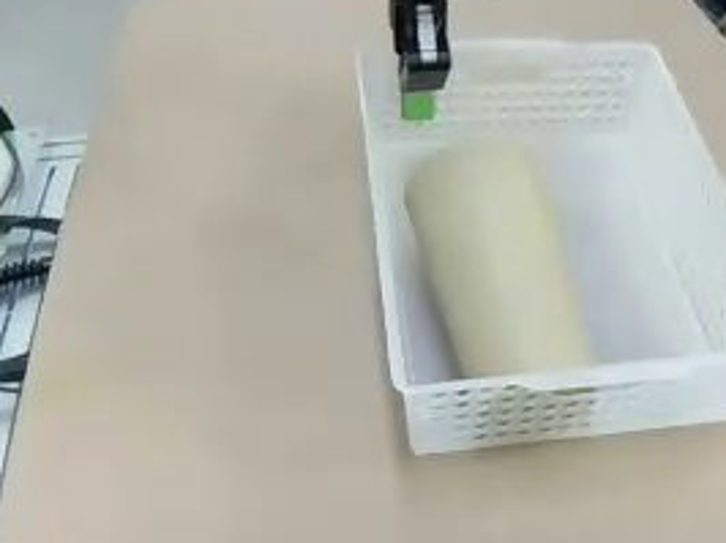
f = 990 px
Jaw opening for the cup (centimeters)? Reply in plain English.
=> The estimated width of the cup is 7.3 cm.
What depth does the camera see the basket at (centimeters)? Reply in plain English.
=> Judging by eye, the basket is 51.1 cm from the camera.
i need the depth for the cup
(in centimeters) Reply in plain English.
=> The distance from the camera to the cup comes out to 51.4 cm.
